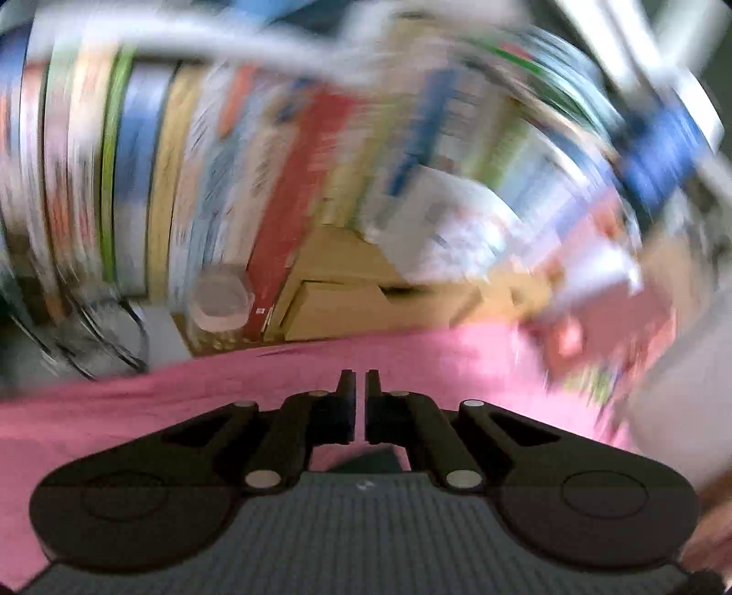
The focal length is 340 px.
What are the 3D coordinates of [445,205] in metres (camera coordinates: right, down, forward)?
(0.060, -0.073, 0.263)

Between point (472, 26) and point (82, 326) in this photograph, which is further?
point (472, 26)

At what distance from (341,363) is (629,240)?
0.493 meters

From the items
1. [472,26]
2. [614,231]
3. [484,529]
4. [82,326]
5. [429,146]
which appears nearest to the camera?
[484,529]

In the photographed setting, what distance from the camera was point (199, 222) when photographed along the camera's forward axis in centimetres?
20.7

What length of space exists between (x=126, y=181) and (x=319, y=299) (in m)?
0.167

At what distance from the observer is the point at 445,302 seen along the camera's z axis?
37.7 centimetres

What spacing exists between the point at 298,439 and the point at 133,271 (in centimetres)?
19.8

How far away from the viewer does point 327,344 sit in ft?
0.978

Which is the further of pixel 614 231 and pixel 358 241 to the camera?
pixel 614 231

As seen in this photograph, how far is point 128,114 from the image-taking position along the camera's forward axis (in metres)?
0.129

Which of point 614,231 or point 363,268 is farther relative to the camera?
point 614,231

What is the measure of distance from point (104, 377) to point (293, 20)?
9.54 inches

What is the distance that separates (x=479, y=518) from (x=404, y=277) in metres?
0.258

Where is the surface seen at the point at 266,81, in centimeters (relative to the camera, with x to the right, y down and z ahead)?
(-5.7, -11.8, 15.4)

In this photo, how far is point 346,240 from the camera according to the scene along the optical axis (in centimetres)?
28.9

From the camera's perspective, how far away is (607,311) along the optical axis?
43.2 cm

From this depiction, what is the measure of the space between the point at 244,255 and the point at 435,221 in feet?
0.498

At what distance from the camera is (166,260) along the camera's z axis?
0.214 meters

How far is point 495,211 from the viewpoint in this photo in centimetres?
30.0

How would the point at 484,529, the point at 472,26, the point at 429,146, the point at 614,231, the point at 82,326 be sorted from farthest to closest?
1. the point at 614,231
2. the point at 429,146
3. the point at 472,26
4. the point at 82,326
5. the point at 484,529

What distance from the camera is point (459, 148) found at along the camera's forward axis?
1.010 feet

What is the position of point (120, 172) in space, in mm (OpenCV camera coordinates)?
(-145, -73, 150)
